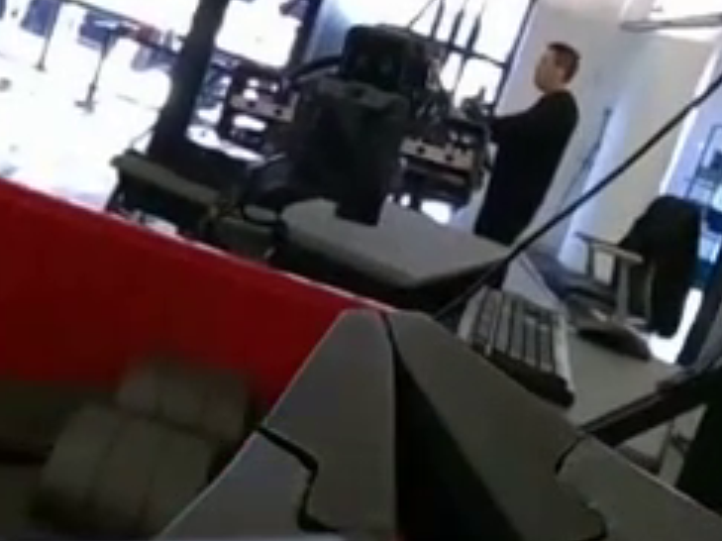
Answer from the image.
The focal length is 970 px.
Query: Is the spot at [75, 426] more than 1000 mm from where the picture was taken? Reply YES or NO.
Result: NO
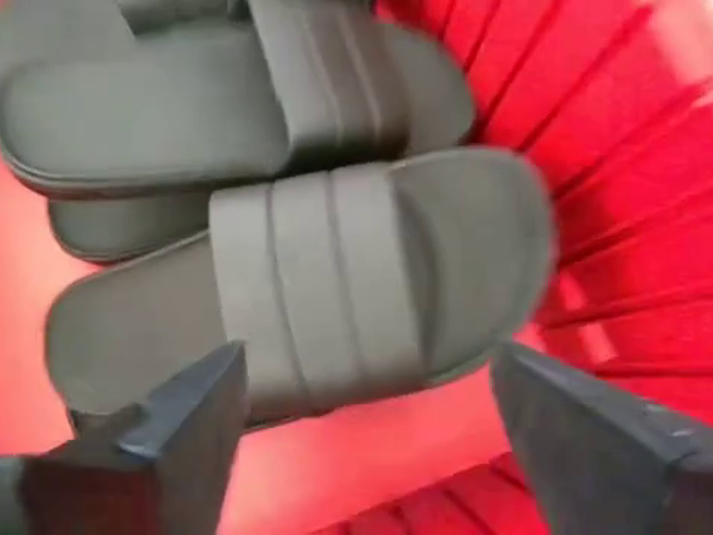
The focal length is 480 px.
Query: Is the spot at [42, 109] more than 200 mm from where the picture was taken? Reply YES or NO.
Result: YES
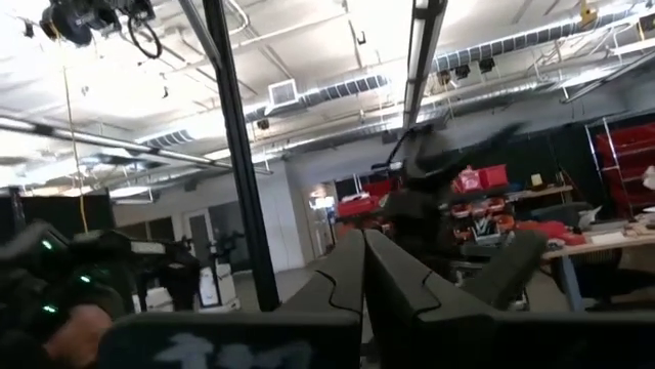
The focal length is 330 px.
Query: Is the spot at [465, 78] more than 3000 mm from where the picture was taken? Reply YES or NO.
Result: YES
